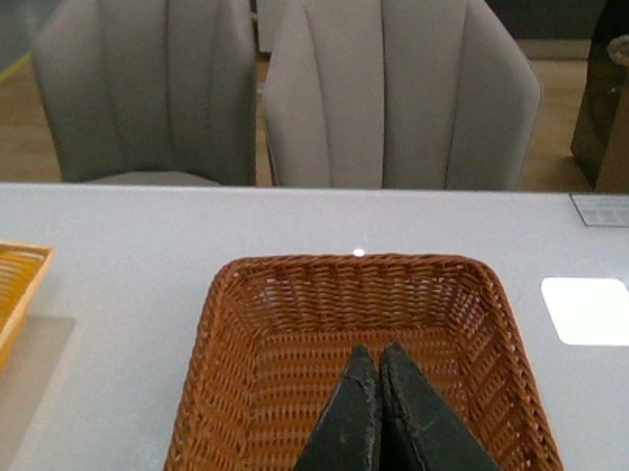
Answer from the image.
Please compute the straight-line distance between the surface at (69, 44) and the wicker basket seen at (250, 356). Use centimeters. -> ~88.8 cm
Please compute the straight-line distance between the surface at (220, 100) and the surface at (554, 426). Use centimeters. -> ~88.8 cm
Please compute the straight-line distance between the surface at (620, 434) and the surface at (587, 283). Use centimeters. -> ~20.4 cm
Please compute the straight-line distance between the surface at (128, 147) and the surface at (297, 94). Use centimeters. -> ~48.9 cm
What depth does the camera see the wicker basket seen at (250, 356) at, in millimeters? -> ~535 mm
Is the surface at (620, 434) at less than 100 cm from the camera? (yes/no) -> yes
